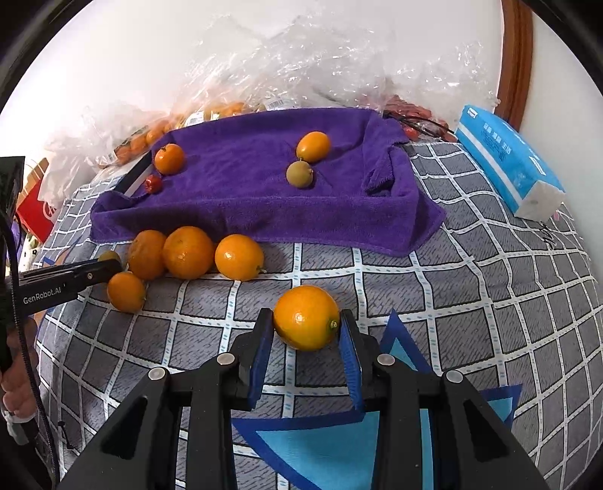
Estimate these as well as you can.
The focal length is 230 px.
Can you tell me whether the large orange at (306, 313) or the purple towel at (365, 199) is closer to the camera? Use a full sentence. The nearer to the camera, of the large orange at (306, 313) and the purple towel at (365, 199), is the large orange.
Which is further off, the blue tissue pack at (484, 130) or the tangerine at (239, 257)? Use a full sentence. Ranking the blue tissue pack at (484, 130) and the tangerine at (239, 257) by depth, the farther comes out as the blue tissue pack.
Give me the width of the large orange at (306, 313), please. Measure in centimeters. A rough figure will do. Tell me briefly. Edge to edge, the large orange at (306, 313) spans 3cm.
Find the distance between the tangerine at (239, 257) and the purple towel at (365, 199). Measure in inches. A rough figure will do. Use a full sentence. As the crow flies, the tangerine at (239, 257) to the purple towel at (365, 199) is 3in.
